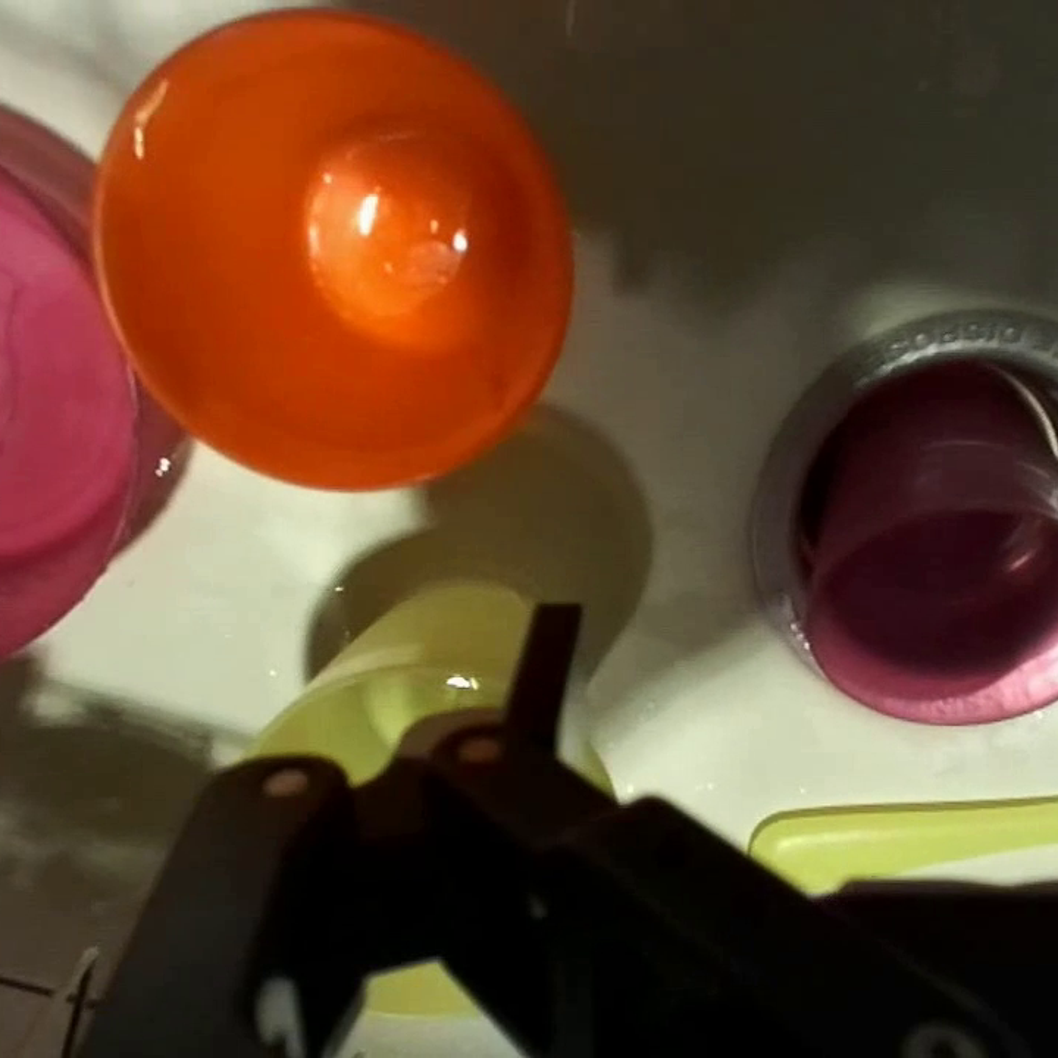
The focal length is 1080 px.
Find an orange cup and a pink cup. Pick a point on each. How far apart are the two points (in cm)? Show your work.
Orange cup: at (329, 222), depth ≈ 24.7 cm
Pink cup: at (963, 612), depth ≈ 29.6 cm
Offset in the image plane ≈ 18.3 cm
Depth offset = 29.6 − 24.7 = 4.9 cm
Distance = √(offset in the image plane² + depth offset²) = √(18.3² + 4.9²) = 18.9 cm
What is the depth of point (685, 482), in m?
0.276
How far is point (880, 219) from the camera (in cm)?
26.0
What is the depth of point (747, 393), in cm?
27.1
